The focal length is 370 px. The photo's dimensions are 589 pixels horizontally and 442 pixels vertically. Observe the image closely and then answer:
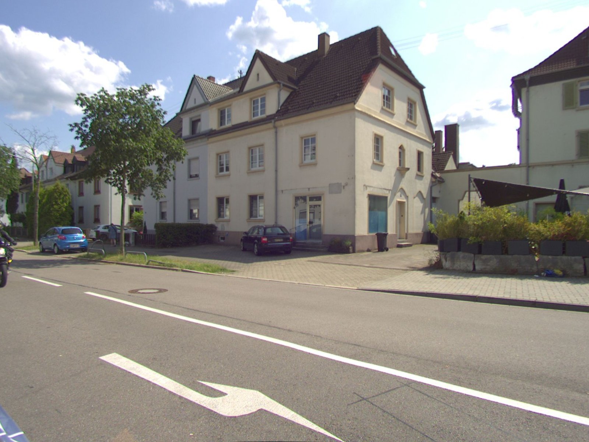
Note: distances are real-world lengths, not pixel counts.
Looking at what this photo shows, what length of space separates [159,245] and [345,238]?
1154cm

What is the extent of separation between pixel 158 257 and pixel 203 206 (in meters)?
10.0

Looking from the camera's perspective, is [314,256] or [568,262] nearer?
[568,262]

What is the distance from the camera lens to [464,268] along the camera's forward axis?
38.4 ft

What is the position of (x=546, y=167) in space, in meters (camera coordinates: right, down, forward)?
(15.69, -3.24, 23.69)

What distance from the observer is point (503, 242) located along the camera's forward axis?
36.7ft

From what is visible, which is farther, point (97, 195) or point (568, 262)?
point (97, 195)

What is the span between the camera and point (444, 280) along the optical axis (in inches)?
398

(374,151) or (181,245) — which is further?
(181,245)

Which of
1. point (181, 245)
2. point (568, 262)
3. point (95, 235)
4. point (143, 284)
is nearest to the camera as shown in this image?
point (143, 284)

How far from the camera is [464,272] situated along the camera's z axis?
1148cm

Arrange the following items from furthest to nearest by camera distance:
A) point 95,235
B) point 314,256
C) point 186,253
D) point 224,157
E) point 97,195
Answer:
point 97,195 > point 95,235 > point 224,157 > point 186,253 > point 314,256

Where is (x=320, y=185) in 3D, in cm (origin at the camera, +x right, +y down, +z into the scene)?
(138, -185, 1947)

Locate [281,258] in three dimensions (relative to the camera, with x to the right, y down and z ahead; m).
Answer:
(-0.62, 1.62, 16.52)

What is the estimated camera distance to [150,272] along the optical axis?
12.4m

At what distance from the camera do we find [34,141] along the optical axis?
871 inches

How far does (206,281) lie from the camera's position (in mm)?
10113

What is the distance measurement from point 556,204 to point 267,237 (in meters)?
18.7

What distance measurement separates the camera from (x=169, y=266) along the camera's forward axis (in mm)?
13217

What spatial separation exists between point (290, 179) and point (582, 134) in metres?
17.7

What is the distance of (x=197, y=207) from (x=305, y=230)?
10.4 metres

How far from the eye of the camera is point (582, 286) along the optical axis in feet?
28.8

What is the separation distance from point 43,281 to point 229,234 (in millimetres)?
14676
